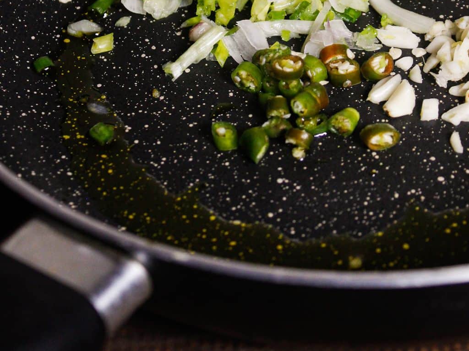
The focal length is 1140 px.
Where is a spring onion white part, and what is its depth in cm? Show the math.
Pixel: (195, 52)
Edge pixels: (168, 75), (226, 27)
Apparent size = √((226 − 168)² + (75 − 27)²) = 75 px
True size ≈ 2.5 cm
Depth = focal length × true size / apparent size = 1140 × 2.5 / 75 = 38.0 cm
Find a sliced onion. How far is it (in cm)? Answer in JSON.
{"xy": [398, 11], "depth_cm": 38.6}
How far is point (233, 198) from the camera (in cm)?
33.9
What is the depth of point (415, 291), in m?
0.278
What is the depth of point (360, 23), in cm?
38.9
